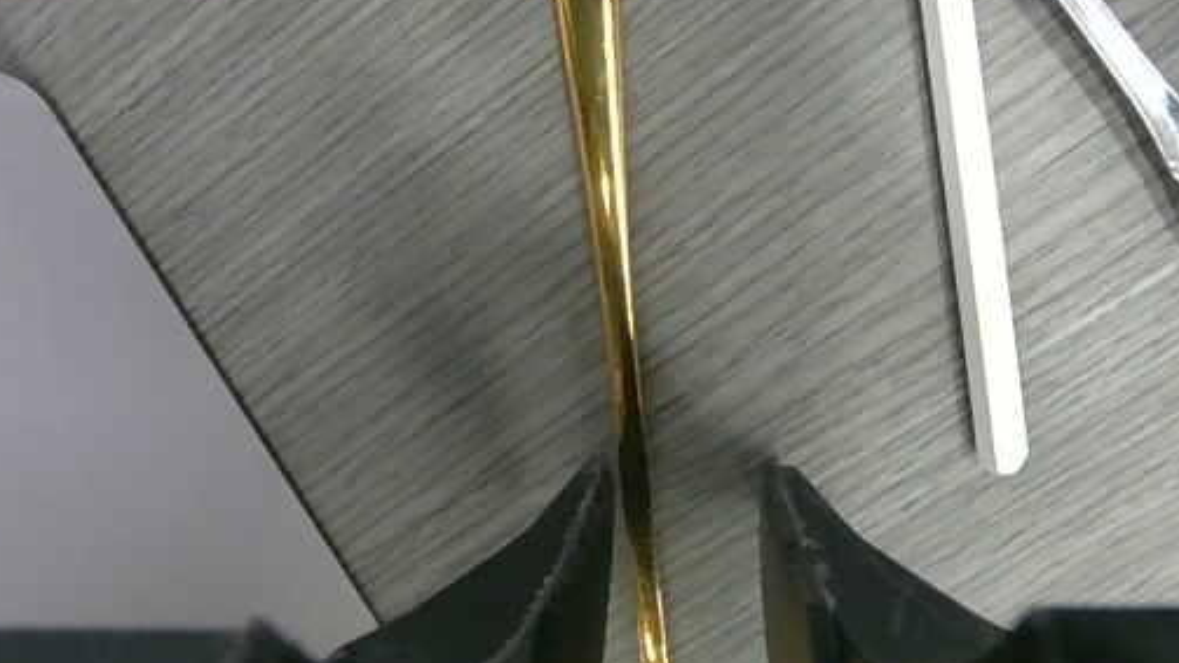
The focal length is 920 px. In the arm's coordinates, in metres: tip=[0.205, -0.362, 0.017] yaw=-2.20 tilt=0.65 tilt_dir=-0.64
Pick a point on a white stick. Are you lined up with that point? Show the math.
White stick: at (976, 228)
Going straight down, the gripper lands at: (694, 470)
Gap right in the picture ≈ 0.042 m
Gap up in the picture ≈ 0.039 m
Picture right, in the arm's axes = (cos(yaw), sin(yaw)) = (cos(-2.20), sin(-2.20)) = (-0.589, -0.808)
Picture up, in the arm's axes = (-sin(yaw), cos(yaw)) = (0.808, -0.589)
Move = gap right · picture right + gap up · picture up = 0.042 · (-0.589, -0.808) + 0.039 · (0.808, -0.589) = (0.007, -0.057) m
Goal = tip + move = (0.205, -0.362) + (0.007, -0.057) = (0.212, -0.419) m
Distance to move = √(0.007² + (-0.057)²) = 0.057 m
Lined up (within 0.02 m)? 0.057 ≥ 0.02, so no
